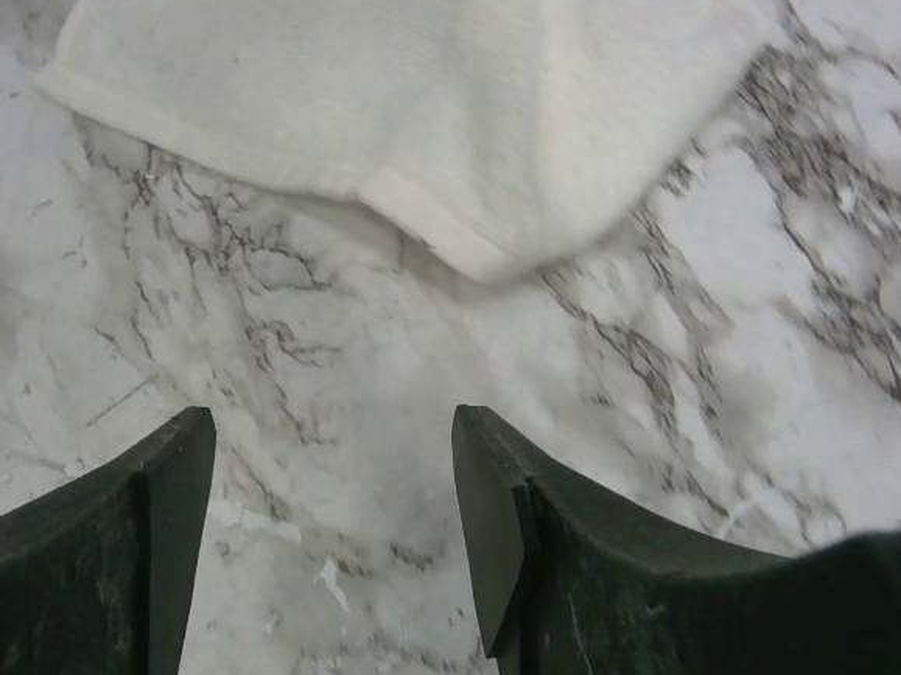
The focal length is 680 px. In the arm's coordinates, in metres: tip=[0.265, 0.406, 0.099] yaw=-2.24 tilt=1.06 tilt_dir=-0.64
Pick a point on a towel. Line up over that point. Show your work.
Towel: at (473, 94)
Where the gripper would land: (355, 433)
Error right in the picture: about 0.044 m
Error up in the picture: about 0.122 m
Picture right, in the arm's axes = (cos(yaw), sin(yaw)) = (cos(-2.24), sin(-2.24)) = (-0.620, -0.784)
Picture up, in the arm's axes = (-sin(yaw), cos(yaw)) = (0.784, -0.620)
Move = error right * picture right + error up * picture up = 0.044 * (-0.620, -0.784) + 0.122 * (0.784, -0.620) = (0.068, -0.110) m
Goal = tip + move = (0.265, 0.406) + (0.068, -0.110) = (0.333, 0.296) m
Length of the move = sqrt(0.068^2 + (-0.110)^2) = 0.129 m
Lined up before the move (within 0.02 m)? 0.129 >= 0.02, so no
